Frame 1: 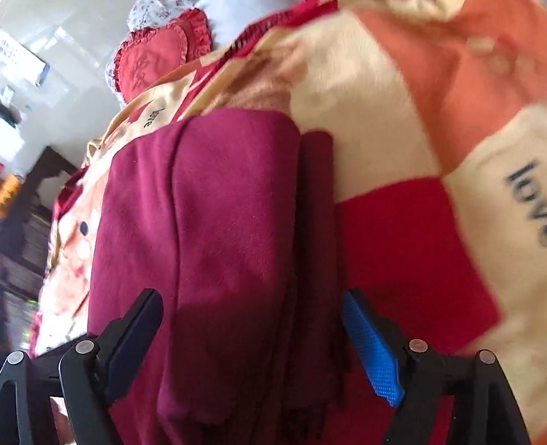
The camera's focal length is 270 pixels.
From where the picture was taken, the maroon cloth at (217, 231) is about 0.123 m away.
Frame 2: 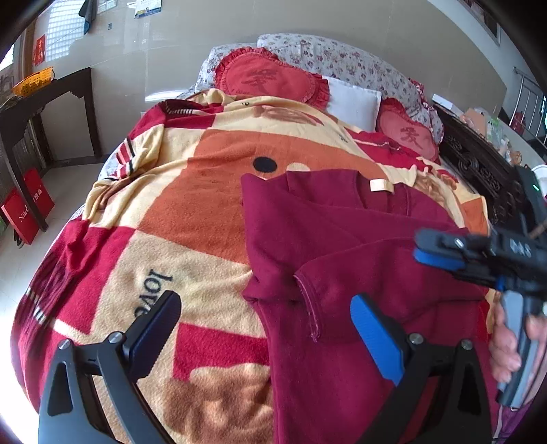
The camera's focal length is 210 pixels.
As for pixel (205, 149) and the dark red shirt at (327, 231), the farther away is pixel (205, 149).
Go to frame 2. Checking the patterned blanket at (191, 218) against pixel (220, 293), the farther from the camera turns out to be the patterned blanket at (191, 218).
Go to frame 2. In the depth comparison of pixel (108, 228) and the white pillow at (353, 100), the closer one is pixel (108, 228).
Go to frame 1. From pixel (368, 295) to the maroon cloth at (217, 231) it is 0.080 m.
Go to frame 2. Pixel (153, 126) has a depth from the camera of 0.303 m.
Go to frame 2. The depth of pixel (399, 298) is 0.193 m.
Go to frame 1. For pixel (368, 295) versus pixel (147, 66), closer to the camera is pixel (368, 295).
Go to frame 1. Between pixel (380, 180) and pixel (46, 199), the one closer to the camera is pixel (380, 180).
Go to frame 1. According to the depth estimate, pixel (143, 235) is 0.141 m from the camera.
